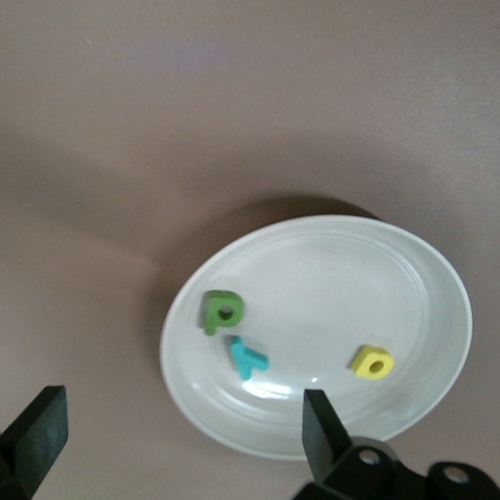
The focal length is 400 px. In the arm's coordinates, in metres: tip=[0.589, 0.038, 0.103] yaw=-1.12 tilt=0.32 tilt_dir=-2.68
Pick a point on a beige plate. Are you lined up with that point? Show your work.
Beige plate: at (420, 281)
Going straight down, the gripper lands at: (194, 288)
Offset right in the image ≈ 0.142 m
Offset up in the image ≈ -0.002 m
Image right, in the arm's axes = (cos(yaw), sin(yaw)) = (cos(-1.12), sin(-1.12)) = (0.436, -0.900)
Image up, in the arm's axes = (-sin(yaw), cos(yaw)) = (0.900, 0.436)
Move = offset right × image right + offset up × image up = 0.142 × (0.436, -0.900) + (-0.002) × (0.900, 0.436) = (0.060, -0.129) m
Target = tip + move = (0.589, 0.038) + (0.060, -0.129) = (0.649, -0.091) m
Length of the move = √(0.060² + (-0.129)²) = 0.142 m
Lined up (within 0.02 m)? 0.142 ≥ 0.02, so no
